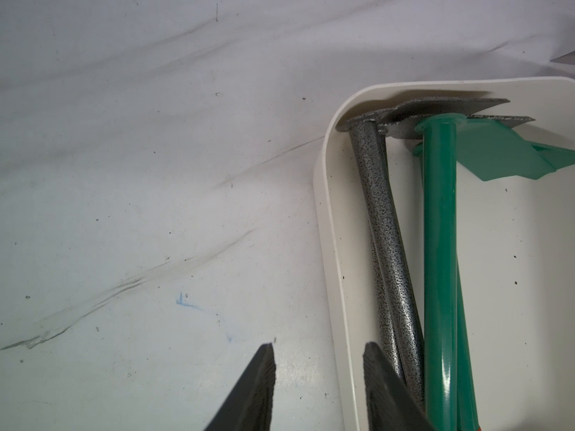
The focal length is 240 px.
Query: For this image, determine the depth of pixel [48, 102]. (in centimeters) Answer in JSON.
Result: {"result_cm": 21.5}
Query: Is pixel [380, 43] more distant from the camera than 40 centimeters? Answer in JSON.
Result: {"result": false}
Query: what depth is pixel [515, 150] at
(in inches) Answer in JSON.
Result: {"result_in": 7.6}
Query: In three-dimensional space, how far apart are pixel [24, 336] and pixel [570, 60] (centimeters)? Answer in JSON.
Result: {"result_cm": 61.3}
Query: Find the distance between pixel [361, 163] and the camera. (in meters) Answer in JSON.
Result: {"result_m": 0.184}
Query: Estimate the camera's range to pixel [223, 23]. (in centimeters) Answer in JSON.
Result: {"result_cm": 22.9}
